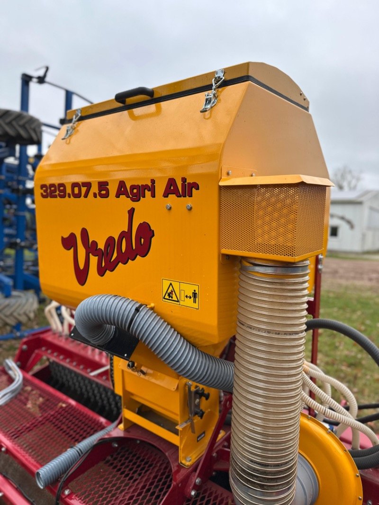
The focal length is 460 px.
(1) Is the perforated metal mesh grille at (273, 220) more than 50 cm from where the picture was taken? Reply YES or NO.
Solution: YES.
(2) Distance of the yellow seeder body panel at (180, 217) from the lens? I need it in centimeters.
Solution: Around 135.6 cm.
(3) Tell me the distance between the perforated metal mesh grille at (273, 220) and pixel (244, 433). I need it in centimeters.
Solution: Around 58.6 cm.
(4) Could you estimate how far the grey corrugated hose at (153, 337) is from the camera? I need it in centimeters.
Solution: Around 135.6 cm.
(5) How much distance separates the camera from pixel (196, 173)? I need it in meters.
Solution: Around 1.305 m.
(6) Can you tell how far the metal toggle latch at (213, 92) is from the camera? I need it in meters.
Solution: Around 1.353 m.
